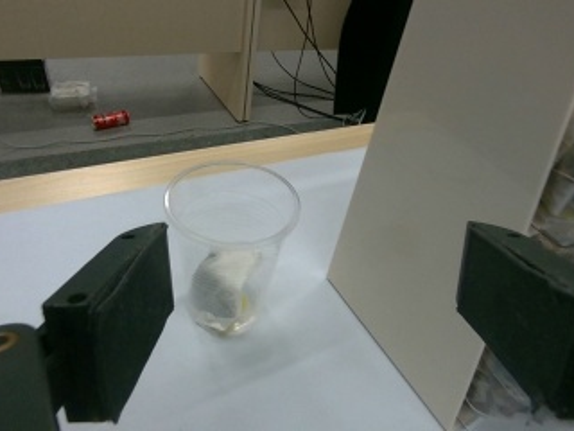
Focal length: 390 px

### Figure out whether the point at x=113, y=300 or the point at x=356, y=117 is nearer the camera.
the point at x=113, y=300

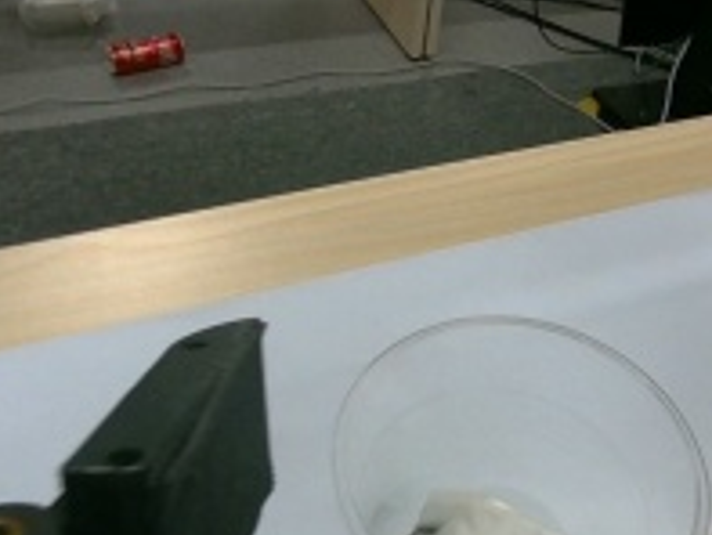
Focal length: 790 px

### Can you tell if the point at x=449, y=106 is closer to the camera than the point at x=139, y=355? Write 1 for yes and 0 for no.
0

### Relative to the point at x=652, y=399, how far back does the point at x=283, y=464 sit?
0.09 metres

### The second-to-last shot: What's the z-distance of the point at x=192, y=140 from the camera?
1.61 metres

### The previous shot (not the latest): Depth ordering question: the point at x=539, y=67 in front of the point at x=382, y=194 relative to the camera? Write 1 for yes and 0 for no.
1

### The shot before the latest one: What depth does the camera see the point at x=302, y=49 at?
1.67 metres

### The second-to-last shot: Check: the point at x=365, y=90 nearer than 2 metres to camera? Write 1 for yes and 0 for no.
1

